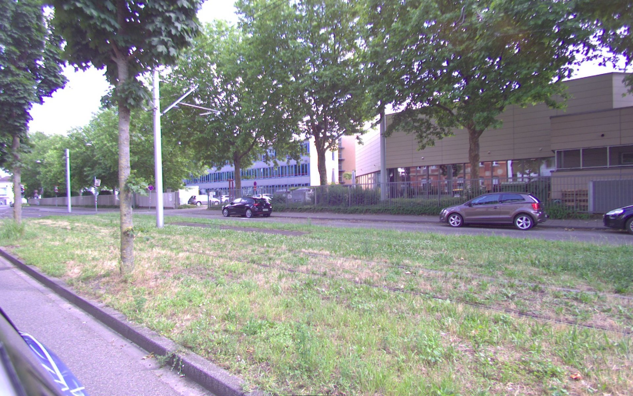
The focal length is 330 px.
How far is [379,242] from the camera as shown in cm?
918

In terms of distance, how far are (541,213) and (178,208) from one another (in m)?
35.9

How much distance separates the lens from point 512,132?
22891 millimetres

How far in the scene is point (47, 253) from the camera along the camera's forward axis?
28.2 feet

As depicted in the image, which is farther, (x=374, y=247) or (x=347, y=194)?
(x=347, y=194)

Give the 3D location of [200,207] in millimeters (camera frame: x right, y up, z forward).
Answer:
(-13880, -1260, 41290)

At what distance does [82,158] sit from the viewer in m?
45.5

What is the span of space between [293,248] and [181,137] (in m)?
30.0

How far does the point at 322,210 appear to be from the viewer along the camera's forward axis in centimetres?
2415

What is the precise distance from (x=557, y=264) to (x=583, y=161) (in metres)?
15.5

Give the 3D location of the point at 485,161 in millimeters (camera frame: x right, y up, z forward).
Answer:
(12722, 2509, 24076)

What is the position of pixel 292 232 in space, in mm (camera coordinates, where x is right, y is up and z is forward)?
(-699, -1318, 12406)

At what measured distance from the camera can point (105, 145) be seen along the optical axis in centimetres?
3757

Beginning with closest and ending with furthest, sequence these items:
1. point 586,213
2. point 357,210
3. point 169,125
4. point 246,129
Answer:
1. point 586,213
2. point 357,210
3. point 246,129
4. point 169,125

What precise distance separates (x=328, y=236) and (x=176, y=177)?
122ft

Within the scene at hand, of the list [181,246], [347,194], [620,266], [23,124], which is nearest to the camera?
[620,266]

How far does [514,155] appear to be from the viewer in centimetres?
2276

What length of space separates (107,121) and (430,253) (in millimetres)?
40130

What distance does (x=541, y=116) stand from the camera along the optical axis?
21.8m

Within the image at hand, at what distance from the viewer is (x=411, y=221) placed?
16.9m

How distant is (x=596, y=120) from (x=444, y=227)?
33.6ft

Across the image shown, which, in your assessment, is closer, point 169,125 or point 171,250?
point 171,250
